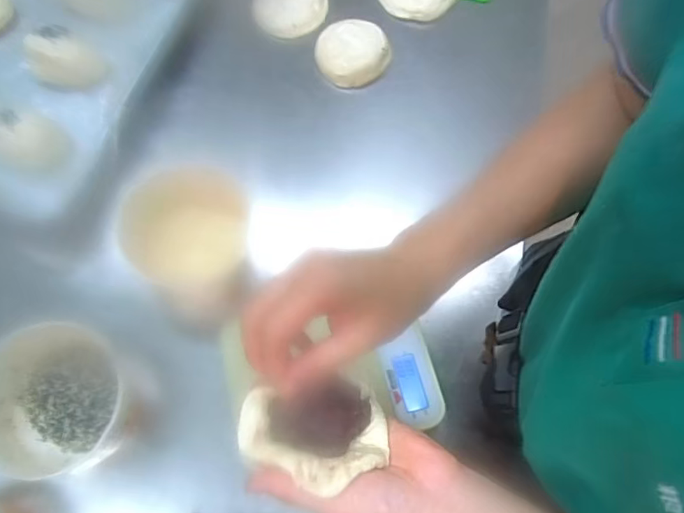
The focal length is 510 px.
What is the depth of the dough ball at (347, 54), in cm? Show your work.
Edge pixels: (314, 54), (390, 54)
Real size ≈ 9.3 cm
Apparent size = 390 - 314 = 76 px
Distance from the camera = focal length · real size / apparent size = 510 · 9.3 / 76 = 62.4 cm
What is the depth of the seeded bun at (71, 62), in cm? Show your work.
Edge pixels: (23, 39), (100, 82)
Real size ≈ 10.4 cm
Apparent size = √((100 - 23)² + (82 - 39)²) = 88 px
Distance from the camera = focal length · real size / apparent size = 510 · 10.4 / 88 = 60.3 cm
